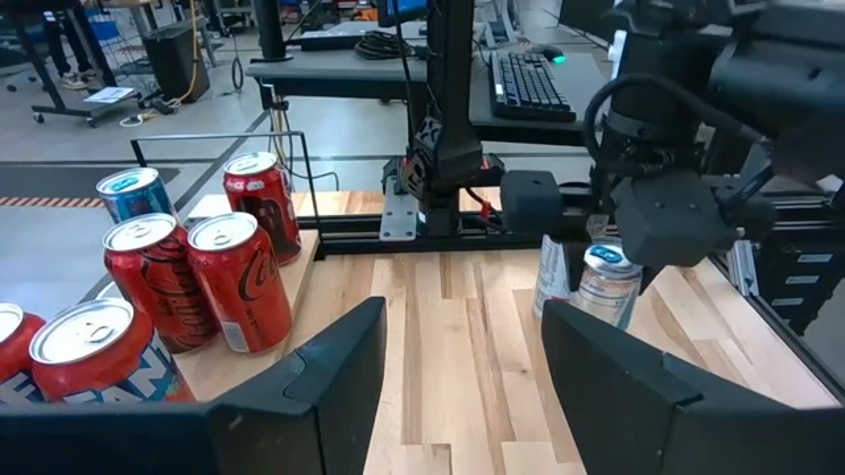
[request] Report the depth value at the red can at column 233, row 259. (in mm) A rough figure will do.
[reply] 334
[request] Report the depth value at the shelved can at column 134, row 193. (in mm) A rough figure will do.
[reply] 390
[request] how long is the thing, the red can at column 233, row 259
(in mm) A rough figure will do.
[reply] 126
